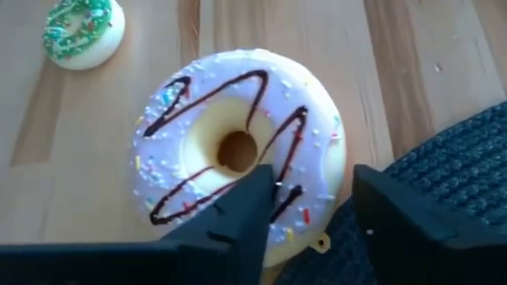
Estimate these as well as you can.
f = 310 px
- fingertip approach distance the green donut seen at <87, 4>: 9.4 cm.
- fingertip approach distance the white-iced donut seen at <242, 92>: 0.6 cm.
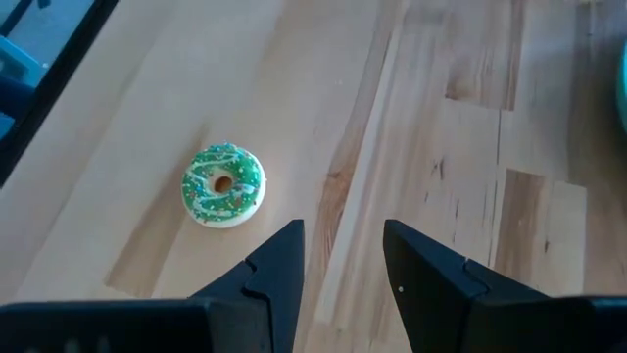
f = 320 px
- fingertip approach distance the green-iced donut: 8.2 cm.
